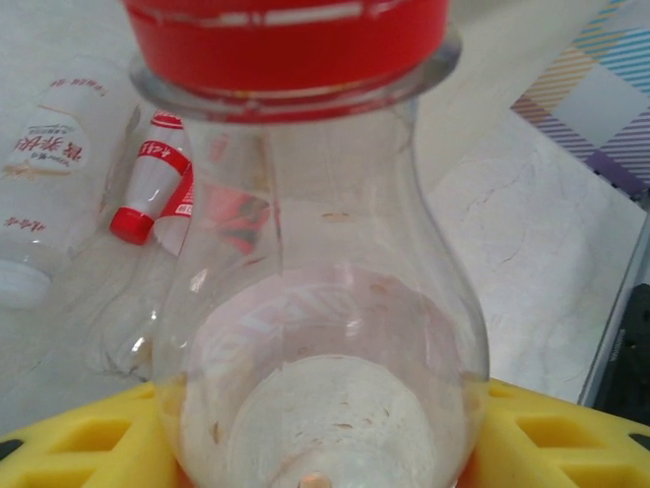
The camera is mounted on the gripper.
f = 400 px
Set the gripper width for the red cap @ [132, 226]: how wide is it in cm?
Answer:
2.8 centimetres
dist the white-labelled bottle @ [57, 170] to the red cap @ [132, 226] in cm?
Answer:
6.0 centimetres
